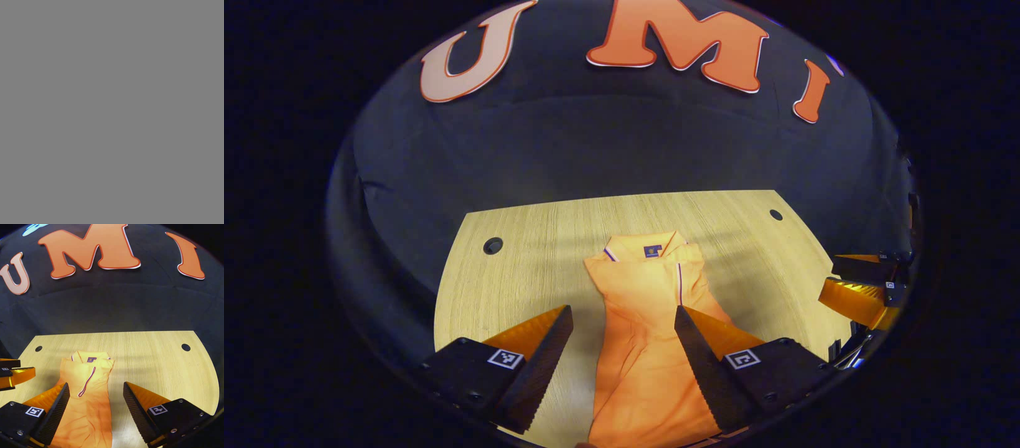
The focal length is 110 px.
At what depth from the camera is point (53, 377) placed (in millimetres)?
375

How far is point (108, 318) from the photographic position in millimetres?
530

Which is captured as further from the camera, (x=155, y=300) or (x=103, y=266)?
(x=155, y=300)

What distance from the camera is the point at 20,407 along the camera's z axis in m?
0.044

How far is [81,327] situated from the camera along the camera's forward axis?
59.6cm

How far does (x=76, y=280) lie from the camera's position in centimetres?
36.6

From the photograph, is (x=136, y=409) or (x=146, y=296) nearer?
(x=136, y=409)

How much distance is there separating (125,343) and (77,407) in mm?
389

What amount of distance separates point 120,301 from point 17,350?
926mm

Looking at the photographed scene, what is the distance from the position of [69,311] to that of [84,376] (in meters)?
0.368

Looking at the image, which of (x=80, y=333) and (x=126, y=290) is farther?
(x=80, y=333)

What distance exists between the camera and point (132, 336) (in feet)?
1.865

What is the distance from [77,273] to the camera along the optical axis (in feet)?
1.107

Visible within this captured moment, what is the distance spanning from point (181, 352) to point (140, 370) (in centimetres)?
24.3

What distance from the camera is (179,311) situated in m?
0.435

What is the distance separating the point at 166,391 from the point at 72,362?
412mm

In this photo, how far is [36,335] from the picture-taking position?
687 millimetres

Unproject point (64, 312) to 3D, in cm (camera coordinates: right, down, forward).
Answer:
(-24.7, -14.8, 50.8)

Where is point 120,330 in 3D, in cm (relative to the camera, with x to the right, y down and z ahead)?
(5.1, -3.8, 58.9)

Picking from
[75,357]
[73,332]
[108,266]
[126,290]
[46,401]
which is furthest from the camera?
[73,332]

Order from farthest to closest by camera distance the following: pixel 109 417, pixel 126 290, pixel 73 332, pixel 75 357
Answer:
pixel 73 332
pixel 75 357
pixel 126 290
pixel 109 417

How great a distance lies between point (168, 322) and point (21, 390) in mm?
833

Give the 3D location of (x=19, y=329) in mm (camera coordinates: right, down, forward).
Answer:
(-738, -72, 615)
